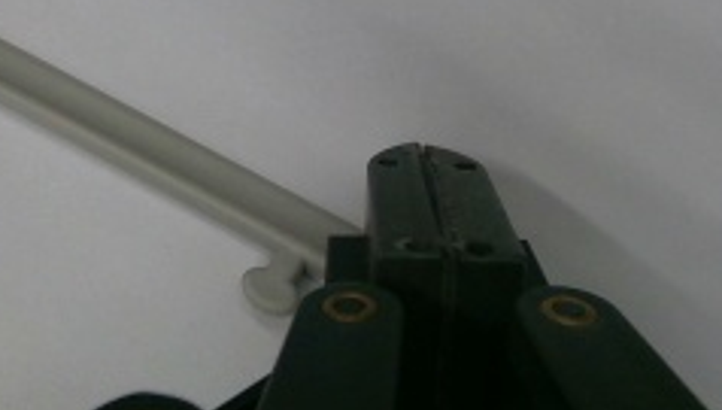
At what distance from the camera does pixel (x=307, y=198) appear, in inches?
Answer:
4.0 inches
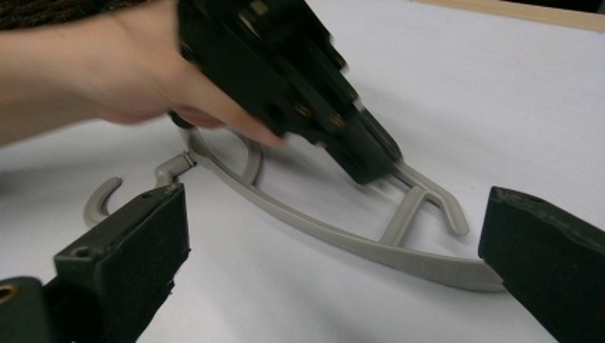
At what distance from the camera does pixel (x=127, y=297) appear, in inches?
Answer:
2.5 inches
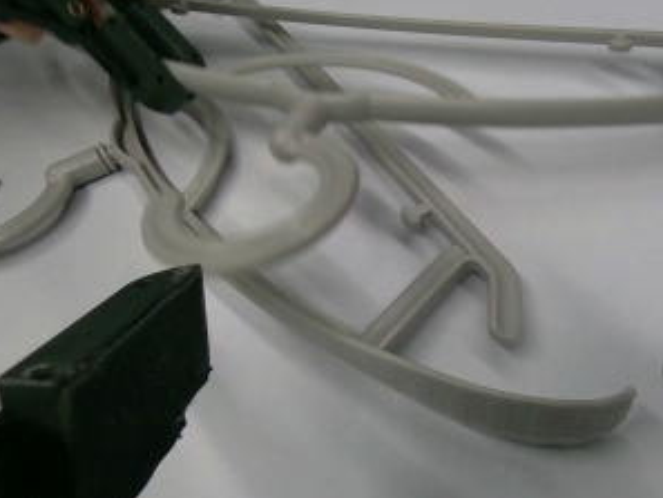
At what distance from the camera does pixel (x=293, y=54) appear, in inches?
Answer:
10.7 inches
